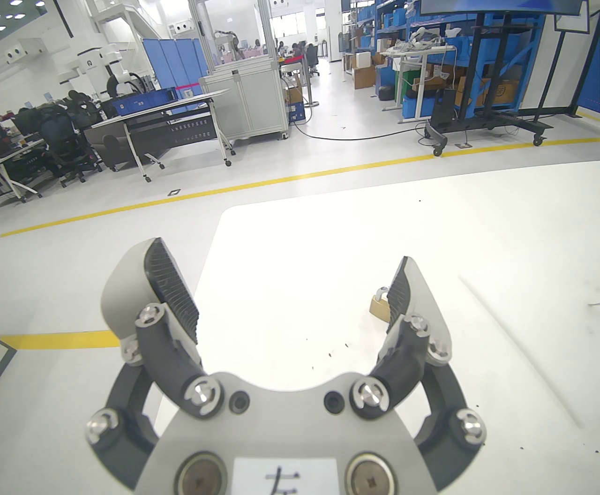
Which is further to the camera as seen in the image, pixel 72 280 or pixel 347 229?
pixel 72 280

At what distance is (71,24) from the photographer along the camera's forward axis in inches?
165.84

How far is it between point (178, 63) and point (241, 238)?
8.136 meters

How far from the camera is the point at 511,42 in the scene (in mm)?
1953

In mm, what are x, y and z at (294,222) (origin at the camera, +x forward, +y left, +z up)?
(449, -6, 50)

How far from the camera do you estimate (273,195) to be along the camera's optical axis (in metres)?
2.026

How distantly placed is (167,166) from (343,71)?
21.019 ft

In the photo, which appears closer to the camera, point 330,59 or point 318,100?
point 318,100

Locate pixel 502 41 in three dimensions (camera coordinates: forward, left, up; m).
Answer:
(1.639, -1.786, 1.750)

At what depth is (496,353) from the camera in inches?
9.31

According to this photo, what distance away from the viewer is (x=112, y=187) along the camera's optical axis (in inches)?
112.99

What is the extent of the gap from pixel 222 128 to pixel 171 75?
491.0cm

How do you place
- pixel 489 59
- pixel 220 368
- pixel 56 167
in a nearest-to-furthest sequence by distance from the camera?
pixel 220 368, pixel 489 59, pixel 56 167

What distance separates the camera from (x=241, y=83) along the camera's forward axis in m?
2.705

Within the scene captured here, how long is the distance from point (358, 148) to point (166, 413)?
267.4 centimetres

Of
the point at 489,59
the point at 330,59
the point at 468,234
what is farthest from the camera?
the point at 330,59

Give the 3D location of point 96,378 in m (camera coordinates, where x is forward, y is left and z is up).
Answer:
(1.058, 0.986, -0.661)

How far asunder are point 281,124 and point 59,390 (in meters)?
3.348

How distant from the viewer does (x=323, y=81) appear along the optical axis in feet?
19.503

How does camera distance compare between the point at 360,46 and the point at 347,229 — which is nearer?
the point at 347,229

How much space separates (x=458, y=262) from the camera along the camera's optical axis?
1.067 feet

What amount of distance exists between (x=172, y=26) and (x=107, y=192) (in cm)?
572.5

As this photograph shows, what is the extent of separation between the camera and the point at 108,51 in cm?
289.2
